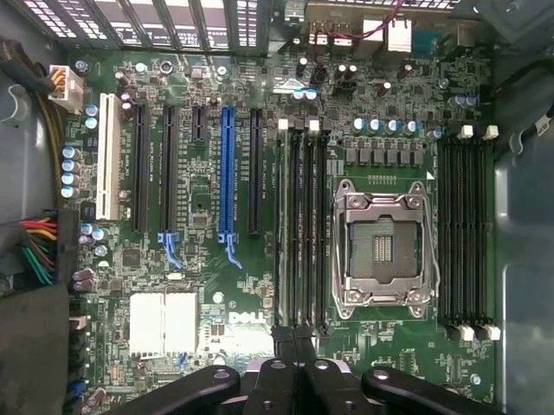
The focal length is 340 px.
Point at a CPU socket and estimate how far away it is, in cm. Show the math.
Location: (382, 248)
Edge pixels: (383, 194), (383, 305)
Span in the image = 305 - 194 = 111 px
Actual span ≈ 8.3 cm
Depth = focal length × actual span / span in the image = 340 × 8.3 / 111 = 25.4 cm
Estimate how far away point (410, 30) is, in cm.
23.7
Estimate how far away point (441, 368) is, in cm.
26.0
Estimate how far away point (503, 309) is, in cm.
25.9
